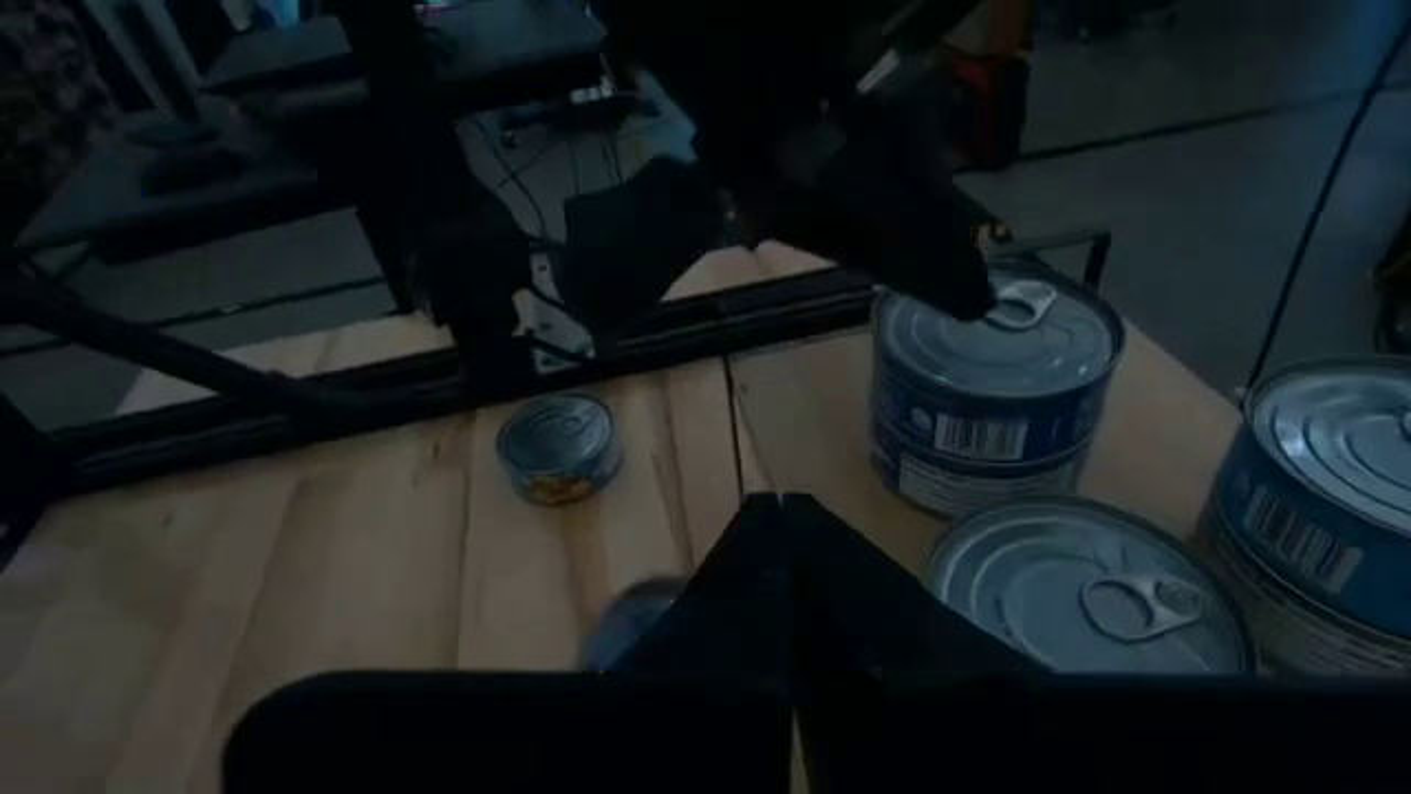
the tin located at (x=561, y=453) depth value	496mm.
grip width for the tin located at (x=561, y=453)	79mm.
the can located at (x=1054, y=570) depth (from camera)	211mm.
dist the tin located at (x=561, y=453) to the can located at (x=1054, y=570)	352mm.
